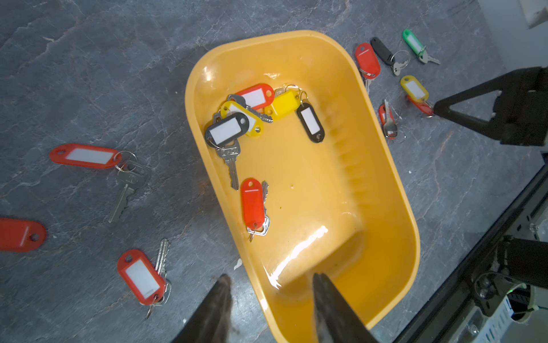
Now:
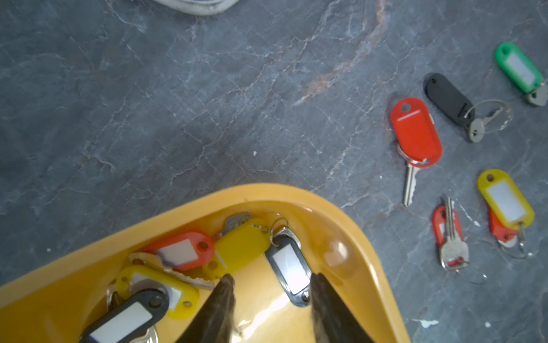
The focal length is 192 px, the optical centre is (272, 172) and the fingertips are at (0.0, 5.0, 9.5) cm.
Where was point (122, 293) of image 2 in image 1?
[223, 116]
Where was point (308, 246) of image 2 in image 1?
[318, 108]
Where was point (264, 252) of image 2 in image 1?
[295, 110]
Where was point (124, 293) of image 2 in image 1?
[224, 115]
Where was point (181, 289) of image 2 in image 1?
[255, 118]
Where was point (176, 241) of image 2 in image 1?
[254, 89]
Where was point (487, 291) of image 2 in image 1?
[408, 154]
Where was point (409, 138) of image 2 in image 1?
[365, 63]
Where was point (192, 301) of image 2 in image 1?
[260, 128]
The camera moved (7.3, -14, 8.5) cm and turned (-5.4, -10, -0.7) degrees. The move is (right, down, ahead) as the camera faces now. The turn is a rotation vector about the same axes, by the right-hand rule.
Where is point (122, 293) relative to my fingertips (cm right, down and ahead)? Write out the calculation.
In image 1: (223, 116)
Lens distortion: small
With the camera's turn undone = (223, 116) rotated by (5.4, 10, 0.7) degrees = (257, 97)
Disparity in y = 97 - 293 = -196 px
Pixels from centre = 97 - 172 = -75 px
Depth = (focal length × move down - pixels from centre × move ahead) / disparity = (192 × (-14) - (-75) × 8.5) / (-196) = (-2688 - (-637.5)) / (-196) = -2050.5 / (-196) = 10.5 cm
Right of the camera ≈ -8.2 cm
Down from the camera ≈ 6.2 cm
From the fingertips = (right, down, depth) - fingertips = (-8.2, 6.2, 10.5) - (0.0, 5.0, 9.5) = (-8.2, 1.2, 1.0) cm
Between the fingers? no
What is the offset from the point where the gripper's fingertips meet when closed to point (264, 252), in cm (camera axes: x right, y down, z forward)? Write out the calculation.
In image 1: (295, 110)
Lens distortion: small
With the camera's turn undone = (295, 110) rotated by (5.4, 10, 0.7) degrees = (333, 87)
Disparity in y = 87 - 252 = -165 px
Pixels from centre = 87 - 172 = -85 px
Depth = (focal length × move down - pixels from centre × move ahead) / disparity = (192 × (-14) - (-85) × 8.5) / (-165) = (-2688 - (-722.5)) / (-165) = -1965.5 / (-165) = 11.9 cm
Right of the camera ≈ -0.5 cm
Down from the camera ≈ 4.6 cm
From the fingertips = (right, down, depth) - fingertips = (-0.5, 4.6, 11.9) - (0.0, 5.0, 9.5) = (-0.5, -0.4, 2.4) cm
Between the fingers? no
